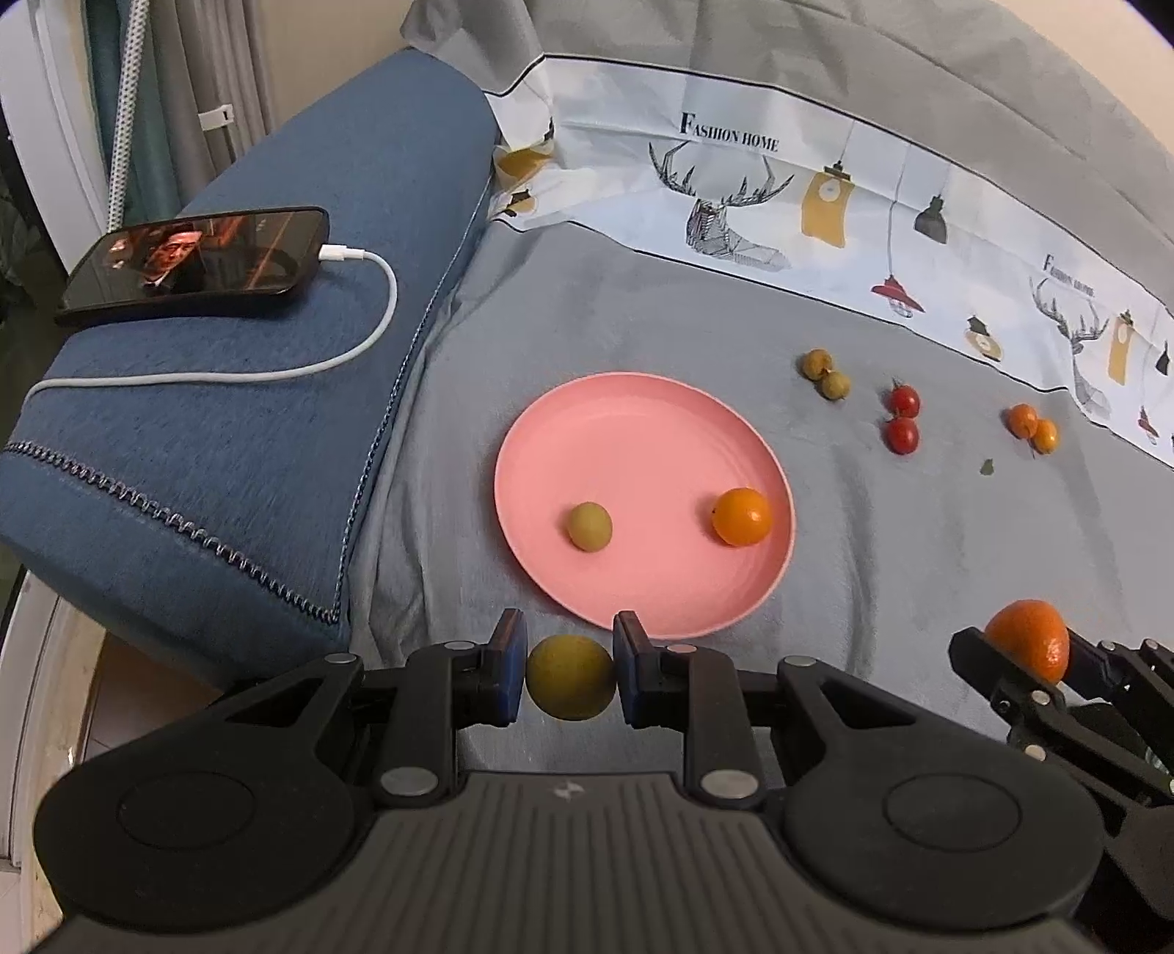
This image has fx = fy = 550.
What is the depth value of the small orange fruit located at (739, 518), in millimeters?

About 337 mm.

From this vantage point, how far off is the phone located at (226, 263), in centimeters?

About 21.6 cm.

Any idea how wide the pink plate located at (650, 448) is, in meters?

About 0.199 m.

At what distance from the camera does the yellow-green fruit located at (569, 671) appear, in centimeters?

About 12.8 cm.

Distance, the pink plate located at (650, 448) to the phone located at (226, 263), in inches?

About 11.7 in.

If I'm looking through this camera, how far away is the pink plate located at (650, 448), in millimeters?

About 385 mm.

